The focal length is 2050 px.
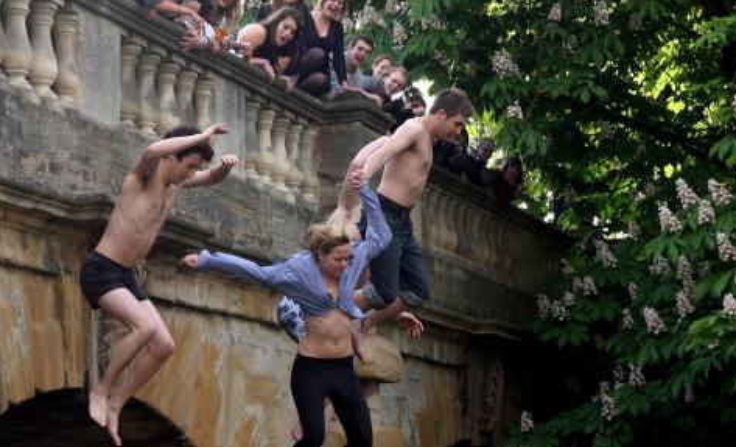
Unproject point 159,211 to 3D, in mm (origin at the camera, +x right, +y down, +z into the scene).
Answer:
(-928, -56, 9110)

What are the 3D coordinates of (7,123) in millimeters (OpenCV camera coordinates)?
(-1583, -439, 8940)

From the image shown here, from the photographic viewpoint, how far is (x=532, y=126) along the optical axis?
15.7 meters

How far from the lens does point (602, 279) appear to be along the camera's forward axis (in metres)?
15.8

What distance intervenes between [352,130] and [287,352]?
4.95 ft

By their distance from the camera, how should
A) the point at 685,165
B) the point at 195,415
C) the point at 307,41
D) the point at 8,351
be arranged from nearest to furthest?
the point at 8,351
the point at 195,415
the point at 307,41
the point at 685,165

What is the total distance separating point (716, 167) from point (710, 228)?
1448 millimetres

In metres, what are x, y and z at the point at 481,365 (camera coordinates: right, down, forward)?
(0.88, 1.10, 15.98)

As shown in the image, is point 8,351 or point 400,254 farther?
point 400,254

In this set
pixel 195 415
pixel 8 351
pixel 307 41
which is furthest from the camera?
pixel 307 41

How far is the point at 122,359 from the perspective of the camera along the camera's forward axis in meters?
9.09

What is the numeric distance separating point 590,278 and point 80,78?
274 inches

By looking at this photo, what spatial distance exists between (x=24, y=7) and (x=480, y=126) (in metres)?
10.6

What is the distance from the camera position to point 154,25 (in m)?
10.4

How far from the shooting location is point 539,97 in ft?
51.6

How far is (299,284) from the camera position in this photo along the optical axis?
33.2 feet

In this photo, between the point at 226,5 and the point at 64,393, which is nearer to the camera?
the point at 64,393

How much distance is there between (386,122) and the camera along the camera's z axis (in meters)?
13.2

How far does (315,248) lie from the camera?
1012cm

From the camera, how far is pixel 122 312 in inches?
353

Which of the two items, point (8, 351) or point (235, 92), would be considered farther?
point (235, 92)

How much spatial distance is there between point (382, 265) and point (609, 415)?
4163mm

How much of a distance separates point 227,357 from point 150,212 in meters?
2.47
